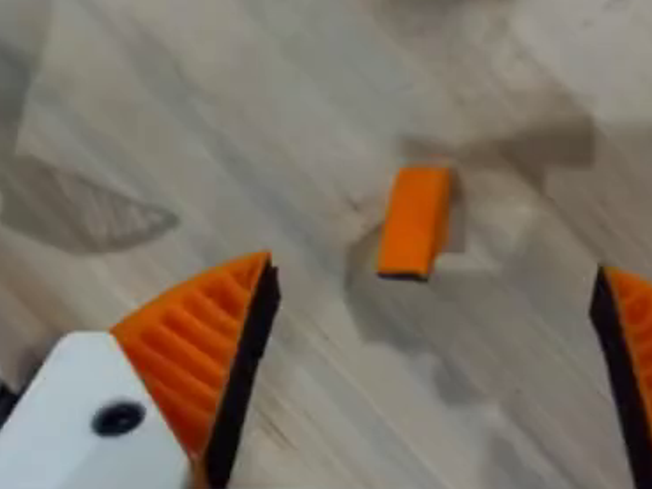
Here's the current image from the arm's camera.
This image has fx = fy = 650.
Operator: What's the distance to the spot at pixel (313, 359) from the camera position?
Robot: 35.7 centimeters
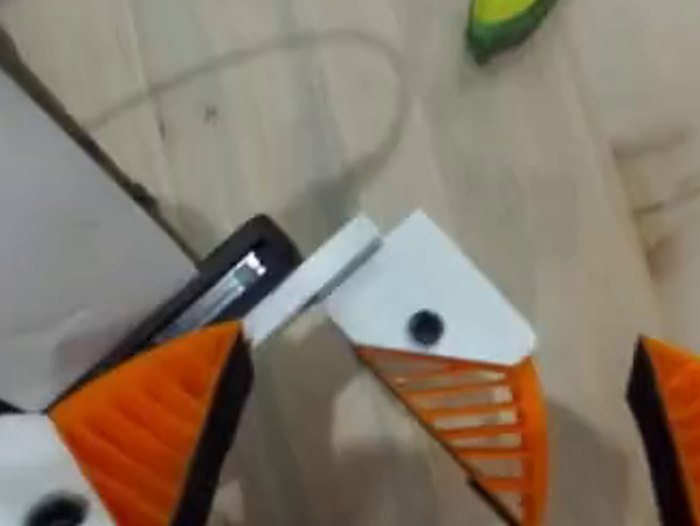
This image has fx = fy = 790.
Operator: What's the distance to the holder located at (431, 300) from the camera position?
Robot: 22.1 centimeters
